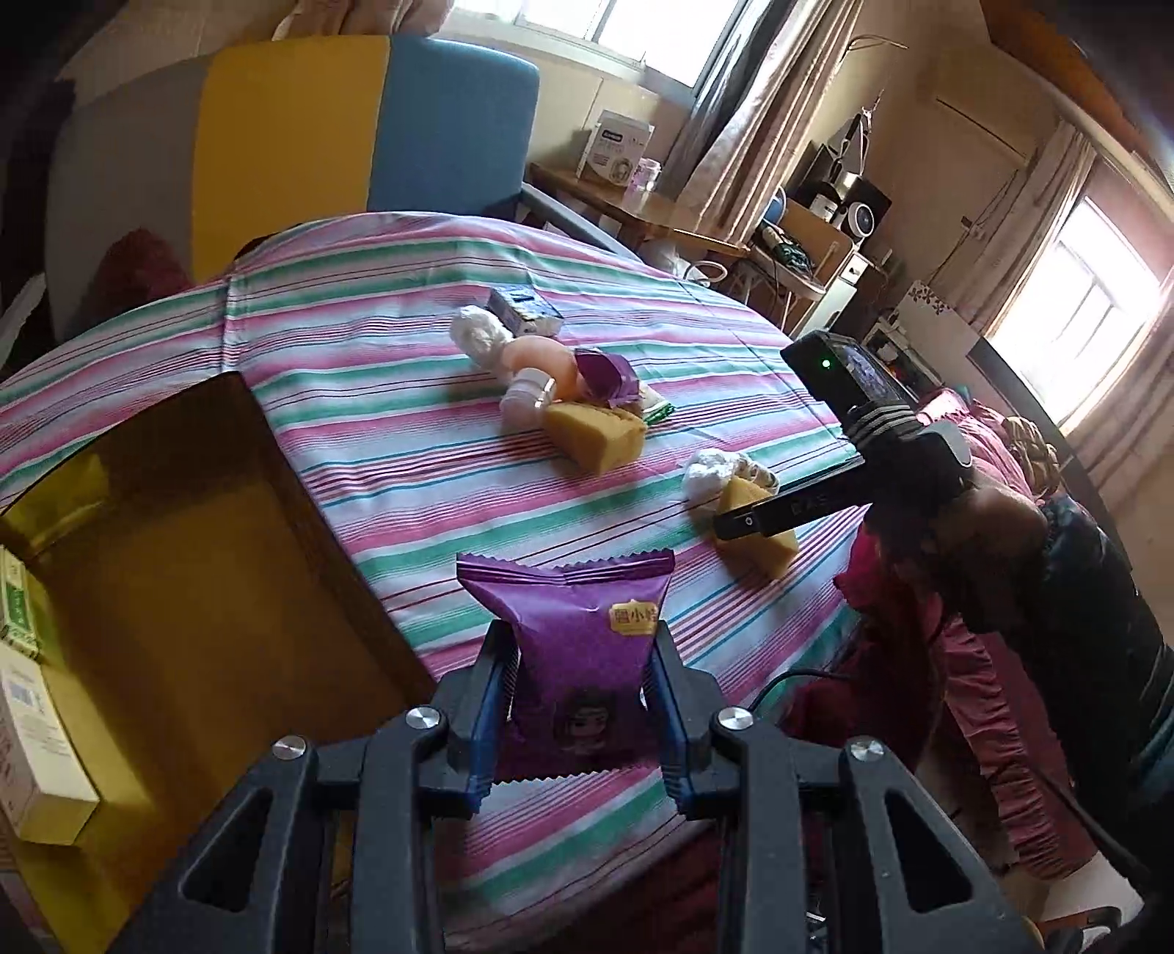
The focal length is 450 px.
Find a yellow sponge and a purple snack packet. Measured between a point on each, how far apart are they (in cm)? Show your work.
Yellow sponge: at (601, 439), depth ≈ 31.8 cm
Purple snack packet: at (585, 621), depth ≈ 10.4 cm
Offset in the image plane ≈ 7.9 cm
Depth offset = 31.8 - 10.4 = 21.4 cm
Distance = √(offset in the image plane² + depth offset²) = √(7.9² + 21.4²) = 22.8 cm
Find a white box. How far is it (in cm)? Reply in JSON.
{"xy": [617, 144], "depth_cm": 95.1}
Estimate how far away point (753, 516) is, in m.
0.263
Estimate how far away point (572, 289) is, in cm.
54.3
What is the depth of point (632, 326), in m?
0.536
